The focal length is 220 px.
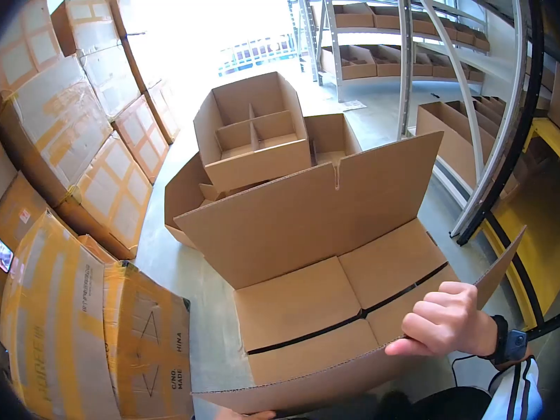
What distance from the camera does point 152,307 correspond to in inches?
18.94

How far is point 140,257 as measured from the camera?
2.833ft

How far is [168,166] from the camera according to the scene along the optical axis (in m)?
1.388

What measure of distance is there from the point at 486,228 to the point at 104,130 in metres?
1.760

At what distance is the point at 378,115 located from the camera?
4.265 feet

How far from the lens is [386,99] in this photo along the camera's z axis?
1.447m

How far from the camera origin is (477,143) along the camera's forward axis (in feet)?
1.373

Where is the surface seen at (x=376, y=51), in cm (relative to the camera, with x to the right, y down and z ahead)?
(94.9, -156.7, 153.6)

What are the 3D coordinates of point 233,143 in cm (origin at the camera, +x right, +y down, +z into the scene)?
(-19.3, -27.3, 83.7)

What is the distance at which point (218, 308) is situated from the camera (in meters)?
0.656

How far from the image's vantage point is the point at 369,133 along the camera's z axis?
1147mm

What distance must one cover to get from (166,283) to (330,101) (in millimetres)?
1746

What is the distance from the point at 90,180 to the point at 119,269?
52.5cm

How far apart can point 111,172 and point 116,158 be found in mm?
108

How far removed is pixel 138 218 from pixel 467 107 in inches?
59.36

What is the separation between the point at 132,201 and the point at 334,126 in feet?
3.636

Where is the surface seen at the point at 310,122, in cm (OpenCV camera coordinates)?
(15.7, -44.5, 102.7)

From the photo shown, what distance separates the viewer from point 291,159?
601mm
